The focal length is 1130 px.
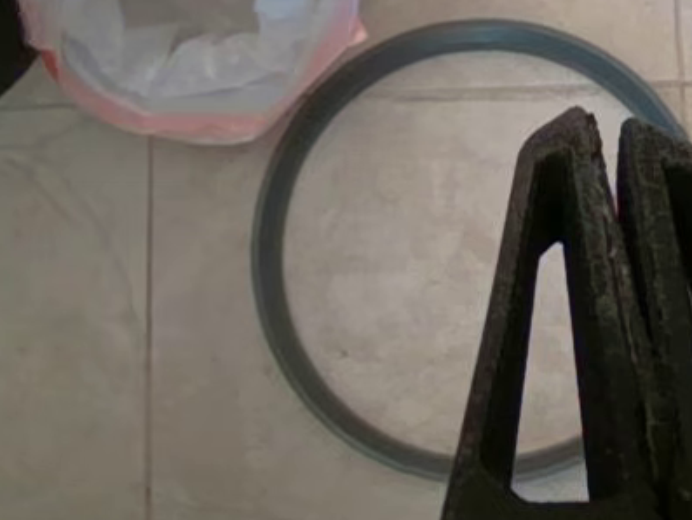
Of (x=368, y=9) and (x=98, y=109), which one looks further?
(x=368, y=9)

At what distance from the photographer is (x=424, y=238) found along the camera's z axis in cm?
63.8

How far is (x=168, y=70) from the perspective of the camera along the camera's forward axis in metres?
0.56

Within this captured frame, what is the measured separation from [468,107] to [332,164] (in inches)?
3.36

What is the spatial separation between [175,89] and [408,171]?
0.473 ft

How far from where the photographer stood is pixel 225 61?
0.56 metres

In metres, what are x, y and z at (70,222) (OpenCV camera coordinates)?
(-0.156, -0.023, 0.676)

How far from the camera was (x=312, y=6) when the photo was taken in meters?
0.52

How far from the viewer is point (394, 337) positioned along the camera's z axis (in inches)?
25.06

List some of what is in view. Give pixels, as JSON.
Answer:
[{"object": "hoop", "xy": [309, 301]}]

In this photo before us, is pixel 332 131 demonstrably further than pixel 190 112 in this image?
Yes

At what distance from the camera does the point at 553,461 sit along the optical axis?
1.990 ft

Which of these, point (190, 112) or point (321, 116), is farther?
point (321, 116)

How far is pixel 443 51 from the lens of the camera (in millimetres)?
641

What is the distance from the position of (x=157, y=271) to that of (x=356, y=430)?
147mm

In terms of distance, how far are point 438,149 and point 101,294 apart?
0.21m

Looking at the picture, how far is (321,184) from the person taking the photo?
651 millimetres

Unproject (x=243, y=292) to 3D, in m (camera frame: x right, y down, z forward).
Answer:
(-0.056, 0.018, 0.655)
